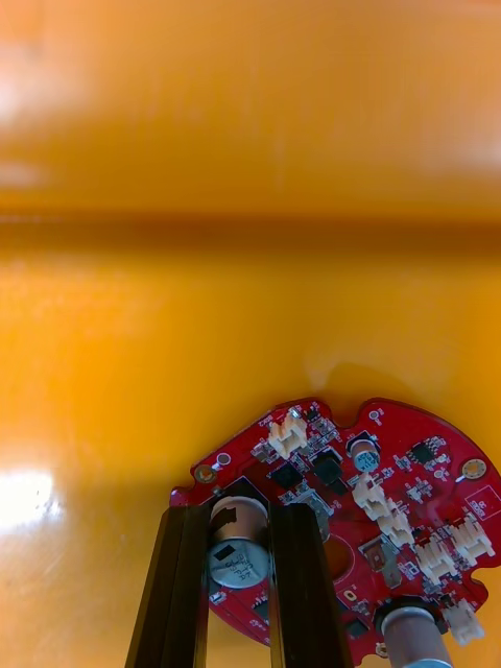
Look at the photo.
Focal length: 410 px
Prompt: Estimate the distance from the camera to the fragile red circuit board at (407,466). Use inches.
Response: 4.5 inches.

Prompt: distance camera the point at (165,365)
Use inches.
Response: 4.1 inches.

Prompt: What distance is the point at (443,615) from the camera at? Use inches.
Response: 4.7 inches.

Prompt: Can you tell how far the point at (166,343) is from the camera? Use inches.
Response: 4.1 inches.

Prompt: Depth reading at the point at (38,309)? Use inches.
Response: 3.9 inches.

Prompt: Now find how far the point at (215,420) is from the fragile red circuit board at (407,466). Use inches.
Response: 2.2 inches.

Prompt: the depth at the point at (215,420)? Use inches.
Response: 4.3 inches.

